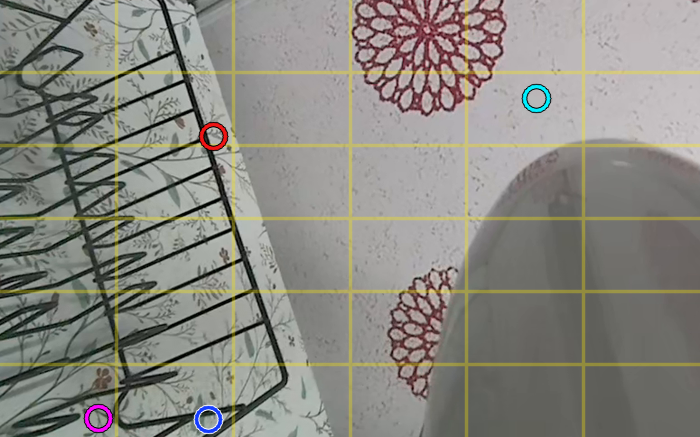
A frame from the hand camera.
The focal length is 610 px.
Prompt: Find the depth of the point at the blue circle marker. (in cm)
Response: 58.4 centimetres

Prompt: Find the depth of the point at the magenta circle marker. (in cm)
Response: 48.8 centimetres

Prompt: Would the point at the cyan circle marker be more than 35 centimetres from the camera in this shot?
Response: yep

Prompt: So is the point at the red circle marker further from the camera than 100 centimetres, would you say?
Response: nope

